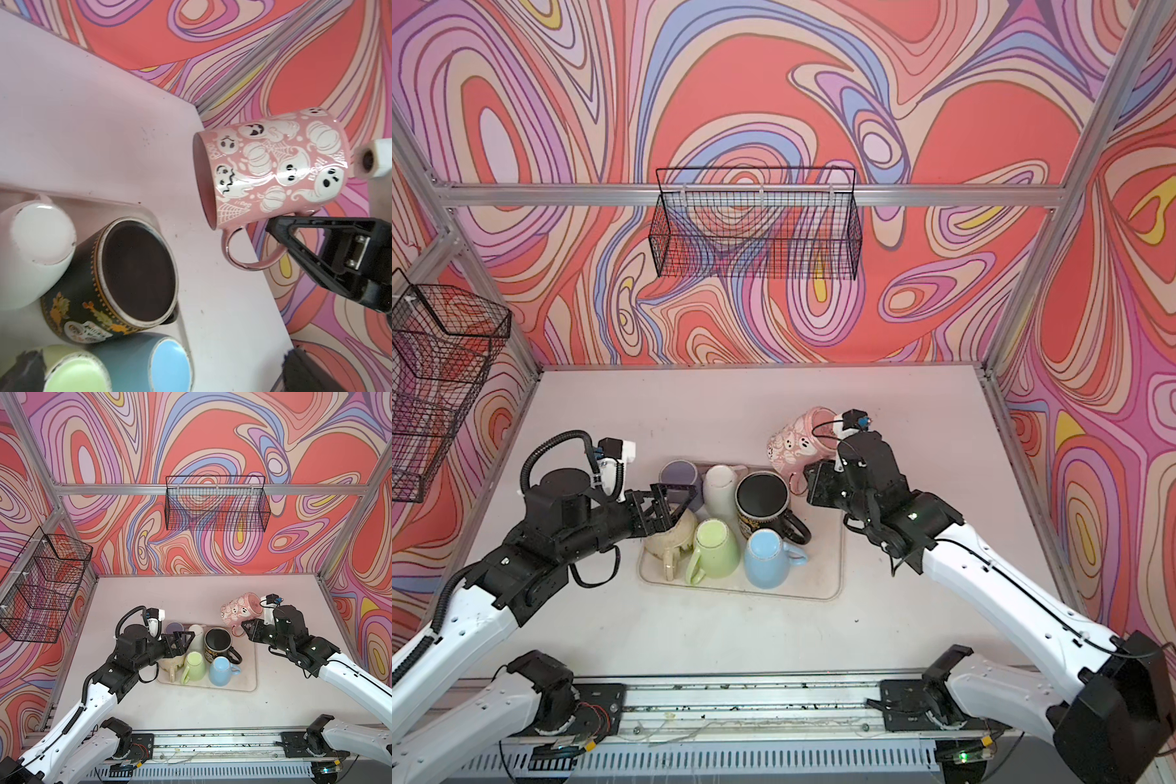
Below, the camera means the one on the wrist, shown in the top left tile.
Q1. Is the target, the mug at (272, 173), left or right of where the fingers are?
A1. right

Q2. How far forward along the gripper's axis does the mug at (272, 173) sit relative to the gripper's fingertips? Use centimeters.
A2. 14.7 cm

